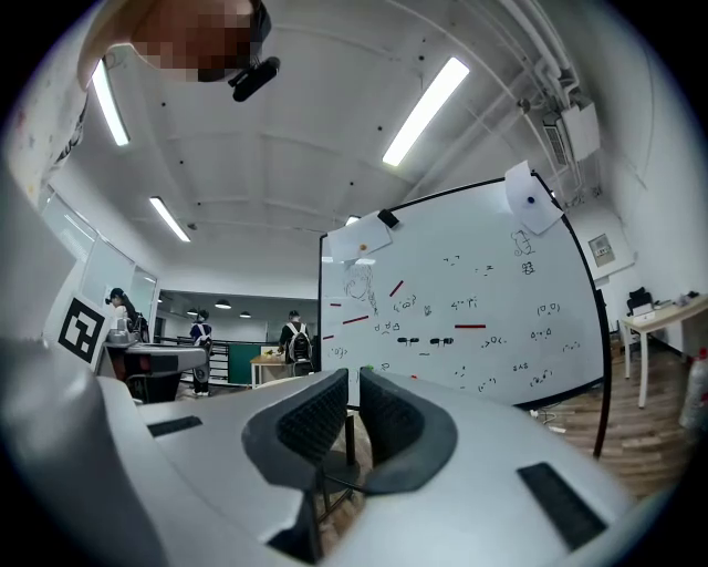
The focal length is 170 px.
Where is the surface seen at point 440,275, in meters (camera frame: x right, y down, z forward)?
(0.330, -0.038, 0.588)

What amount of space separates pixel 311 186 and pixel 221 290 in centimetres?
323.2

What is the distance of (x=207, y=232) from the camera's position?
3.36 metres

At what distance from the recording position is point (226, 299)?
4.31 m

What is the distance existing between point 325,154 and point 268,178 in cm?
112.7

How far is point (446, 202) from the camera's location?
2.117ft

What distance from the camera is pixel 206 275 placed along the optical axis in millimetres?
3399

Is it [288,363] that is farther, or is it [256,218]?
[256,218]

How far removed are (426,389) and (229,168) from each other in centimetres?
358.3

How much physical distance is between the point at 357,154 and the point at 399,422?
2.95 m

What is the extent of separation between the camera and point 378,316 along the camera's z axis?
2.187 ft

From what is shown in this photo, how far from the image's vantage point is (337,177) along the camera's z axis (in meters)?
2.58

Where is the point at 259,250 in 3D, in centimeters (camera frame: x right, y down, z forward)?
(-239.6, -87.9, 388.6)

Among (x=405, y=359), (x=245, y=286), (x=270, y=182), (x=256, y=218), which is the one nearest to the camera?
(x=405, y=359)

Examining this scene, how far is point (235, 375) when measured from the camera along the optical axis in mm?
2866

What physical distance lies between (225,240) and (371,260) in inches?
178.68

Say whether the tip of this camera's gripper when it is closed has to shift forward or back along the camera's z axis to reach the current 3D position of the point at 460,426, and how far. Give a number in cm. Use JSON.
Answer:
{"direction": "back", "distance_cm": 6.3}

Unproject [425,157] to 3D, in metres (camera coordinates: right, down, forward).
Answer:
(1.110, -1.972, 2.099)

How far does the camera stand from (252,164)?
2143mm

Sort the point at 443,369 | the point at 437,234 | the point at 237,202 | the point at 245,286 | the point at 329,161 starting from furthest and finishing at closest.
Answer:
the point at 245,286 > the point at 237,202 > the point at 329,161 > the point at 437,234 > the point at 443,369

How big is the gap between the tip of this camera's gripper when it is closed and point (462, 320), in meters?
0.56

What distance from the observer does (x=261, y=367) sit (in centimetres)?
274.1

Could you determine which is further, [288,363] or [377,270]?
[288,363]

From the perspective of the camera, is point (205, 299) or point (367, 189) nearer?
point (367, 189)

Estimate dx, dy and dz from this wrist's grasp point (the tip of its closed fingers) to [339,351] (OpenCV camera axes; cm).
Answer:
(-5.7, 24.1, 60.4)

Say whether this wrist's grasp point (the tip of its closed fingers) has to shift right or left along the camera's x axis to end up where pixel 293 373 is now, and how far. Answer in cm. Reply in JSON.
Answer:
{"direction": "left", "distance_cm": 89.2}

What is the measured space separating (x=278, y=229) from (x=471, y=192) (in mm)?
4303
